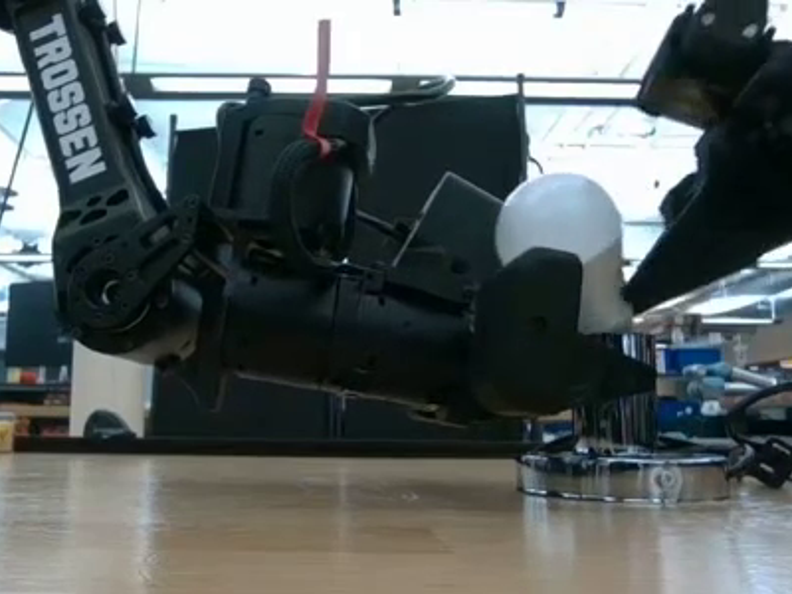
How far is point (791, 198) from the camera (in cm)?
26.0
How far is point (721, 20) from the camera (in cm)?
28.2
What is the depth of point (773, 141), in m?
0.259
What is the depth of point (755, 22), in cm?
27.8
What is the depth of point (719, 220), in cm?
28.3
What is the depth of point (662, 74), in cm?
30.7
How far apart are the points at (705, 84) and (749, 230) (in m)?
0.077
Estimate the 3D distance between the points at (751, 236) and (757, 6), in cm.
10.0
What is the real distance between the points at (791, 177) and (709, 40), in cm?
7.4
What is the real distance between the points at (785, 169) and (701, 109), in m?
0.084
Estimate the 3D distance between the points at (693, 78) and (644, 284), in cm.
10.0
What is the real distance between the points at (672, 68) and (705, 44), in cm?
1.9
